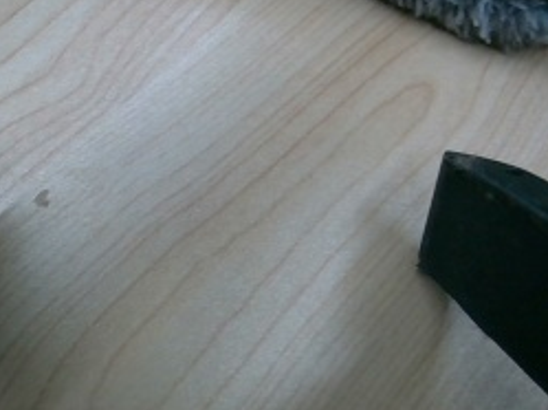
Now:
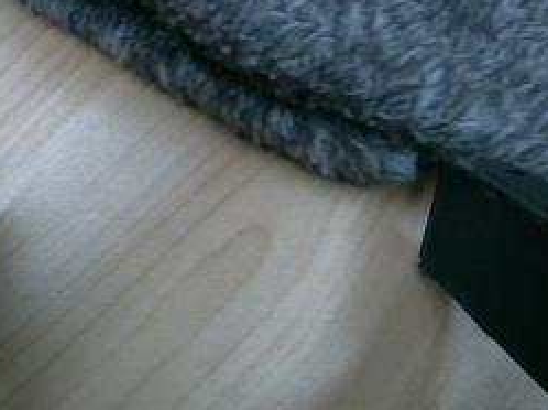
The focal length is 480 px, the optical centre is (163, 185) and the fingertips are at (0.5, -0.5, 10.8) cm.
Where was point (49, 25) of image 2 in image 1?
out of view
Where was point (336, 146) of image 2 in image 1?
[498, 9]
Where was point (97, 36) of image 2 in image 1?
out of view
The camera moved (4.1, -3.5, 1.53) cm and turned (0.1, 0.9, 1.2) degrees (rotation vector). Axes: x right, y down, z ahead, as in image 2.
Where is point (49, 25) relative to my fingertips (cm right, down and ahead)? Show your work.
Match in image 1: out of view, so can't triangulate
Depth ~ 12.1 cm
Right of the camera = (x - centre x) * depth / focal length = (49 - 163) * 12.1 / 480 = -2.9 cm
Down from the camera = (y - centre y) * depth / focal length = (25 - 185) * 12.1 / 480 = -4.0 cm
From the fingertips = (right, down, depth) - fingertips = (-2.9, -4.0, 12.1) - (0.5, -0.5, 10.8) = (-3.4, -3.5, 1.3) cm
Would closing now pinch that exact spot? no
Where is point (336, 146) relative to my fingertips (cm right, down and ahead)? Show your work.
Match in image 1: (498, 9)
Lens distortion: small
With the camera's turn undone = (498, 9) rotated by (-0.1, -0.9, -1.2) degrees = (483, 5)
Shift in x = 483 - 336 = 147 px
Pixels from centre = 483 - 163 = 320 px
Depth = (focal length * move right - pixels from centre * move ahead) / shift = (480 * 4.1 - 320 * 1.53) / 147 = (1968 - 489.6) / 147 = 1478.4 / 147 = 10.1 cm
Right of the camera = (x - centre x) * depth / focal length = (336 - 163) * 10.1 / 480 = 3.6 cm
Down from the camera = (y - centre y) * depth / focal length = (146 - 185) * 10.1 / 480 = -0.8 cm
From the fingertips = (right, down, depth) - fingertips = (3.6, -0.8, 10.1) - (0.5, -0.5, 10.8) = (3.1, -0.3, -0.7) cm
Would closing now pinch that exact spot? maybe
